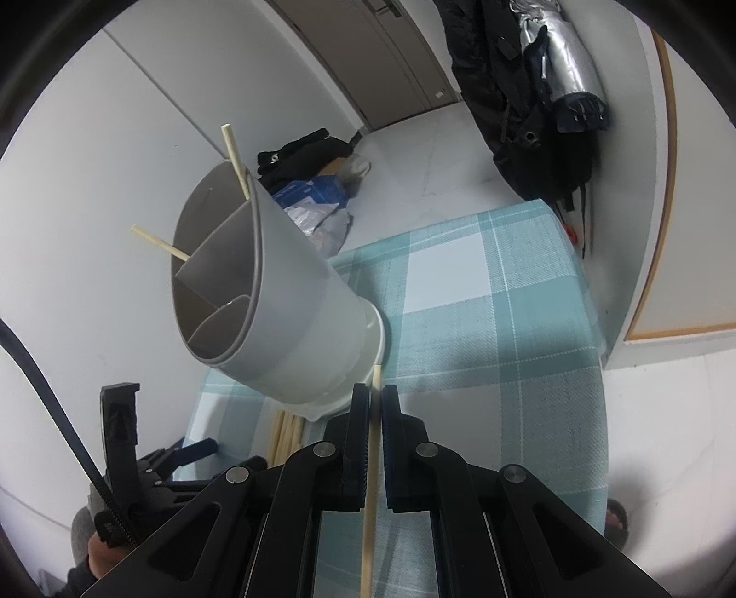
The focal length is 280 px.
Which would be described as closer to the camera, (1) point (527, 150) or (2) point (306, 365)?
(2) point (306, 365)

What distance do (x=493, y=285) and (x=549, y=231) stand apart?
7.4 cm

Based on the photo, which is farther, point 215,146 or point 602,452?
point 215,146

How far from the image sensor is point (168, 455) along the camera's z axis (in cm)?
20.0

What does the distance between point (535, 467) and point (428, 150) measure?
164.3cm

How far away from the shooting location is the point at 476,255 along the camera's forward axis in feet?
0.753

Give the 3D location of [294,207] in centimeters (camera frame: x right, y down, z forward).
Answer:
(-39.5, -54.2, 125.0)

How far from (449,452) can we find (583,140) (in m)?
0.416

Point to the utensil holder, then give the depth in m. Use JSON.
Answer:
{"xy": [294, 322], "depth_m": 0.153}

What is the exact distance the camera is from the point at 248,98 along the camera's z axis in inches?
45.75

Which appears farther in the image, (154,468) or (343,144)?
(343,144)

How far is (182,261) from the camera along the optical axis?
18.3 centimetres

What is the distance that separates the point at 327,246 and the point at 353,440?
3.711ft

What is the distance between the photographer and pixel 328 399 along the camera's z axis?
19.5 cm

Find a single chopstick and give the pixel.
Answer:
(370, 482)

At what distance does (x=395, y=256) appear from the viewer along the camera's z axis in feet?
0.940

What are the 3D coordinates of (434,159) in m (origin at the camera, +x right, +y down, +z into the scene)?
(0.299, -0.839, 1.288)

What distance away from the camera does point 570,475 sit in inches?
4.25

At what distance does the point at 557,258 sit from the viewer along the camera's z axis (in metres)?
0.182
